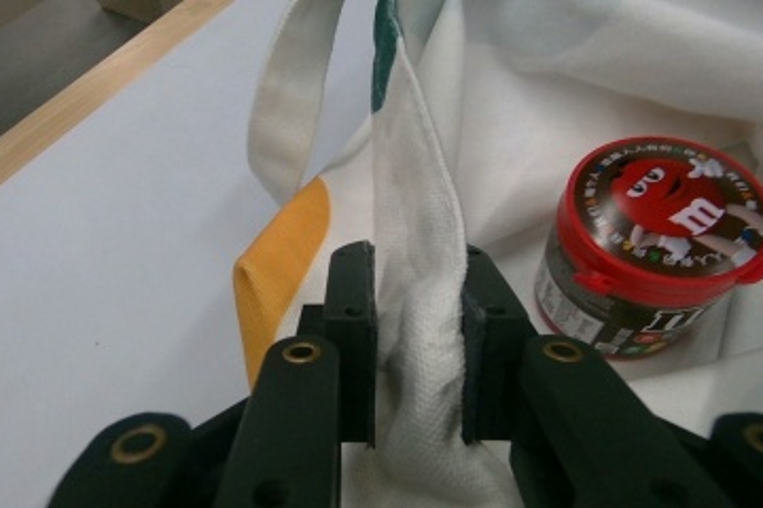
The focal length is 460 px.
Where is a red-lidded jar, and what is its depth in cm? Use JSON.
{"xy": [666, 229], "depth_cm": 14.8}
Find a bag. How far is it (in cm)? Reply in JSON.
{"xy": [518, 81], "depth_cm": 21.8}
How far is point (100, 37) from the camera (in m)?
1.599
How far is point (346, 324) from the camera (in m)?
0.079
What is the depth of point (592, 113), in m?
0.208
